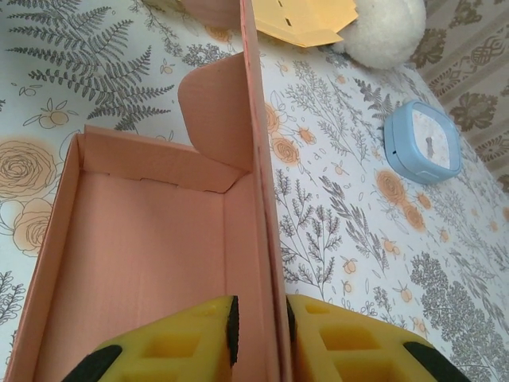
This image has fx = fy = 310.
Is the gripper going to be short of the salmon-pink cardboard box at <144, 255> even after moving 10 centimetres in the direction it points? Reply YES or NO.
NO.
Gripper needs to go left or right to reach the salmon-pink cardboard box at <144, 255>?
Left.
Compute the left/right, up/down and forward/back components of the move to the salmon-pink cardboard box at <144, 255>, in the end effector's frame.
6.9 centimetres left, 4.3 centimetres down, 8.4 centimetres forward.
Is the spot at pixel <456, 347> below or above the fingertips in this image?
Below.
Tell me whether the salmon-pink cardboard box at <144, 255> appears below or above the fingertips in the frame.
Above.
